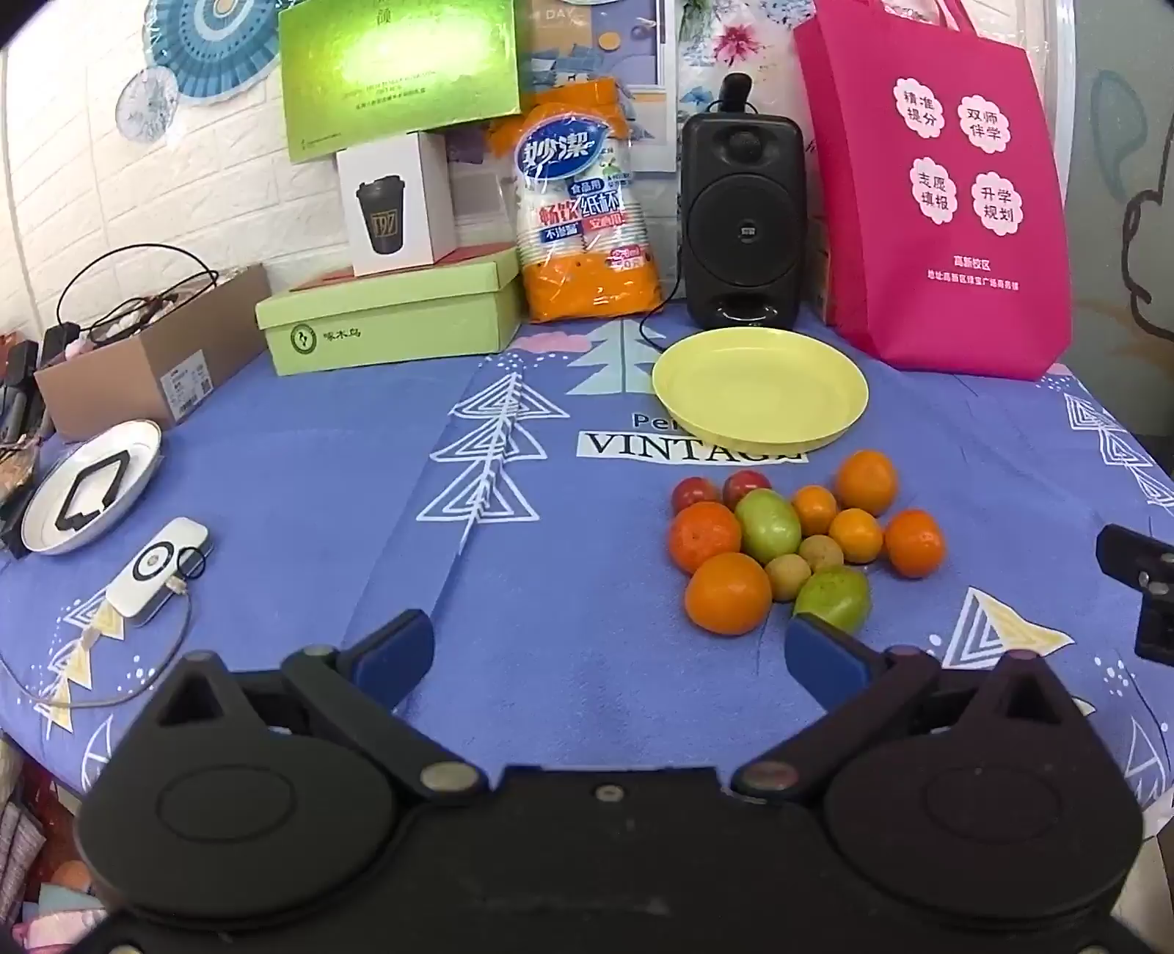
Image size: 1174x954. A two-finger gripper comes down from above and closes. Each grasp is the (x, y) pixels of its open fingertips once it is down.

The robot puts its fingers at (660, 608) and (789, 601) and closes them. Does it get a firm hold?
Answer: Yes

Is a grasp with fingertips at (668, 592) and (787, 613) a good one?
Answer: Yes

